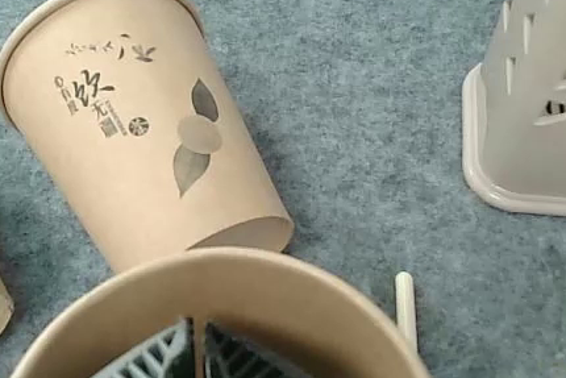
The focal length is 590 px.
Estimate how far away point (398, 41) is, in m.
0.26
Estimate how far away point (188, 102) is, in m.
0.17
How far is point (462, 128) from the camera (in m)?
0.23
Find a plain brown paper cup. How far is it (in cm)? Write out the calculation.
Location: (113, 88)
Edge pixels: (52, 175), (229, 94)
Span in pixels = √((229 − 52)² + (175 − 94)²) = 195 px
Actual span ≈ 5.9 cm
Distance from the camera = focal length × actual span ÷ span in pixels = 590 × 5.9 ÷ 195 = 17.9 cm
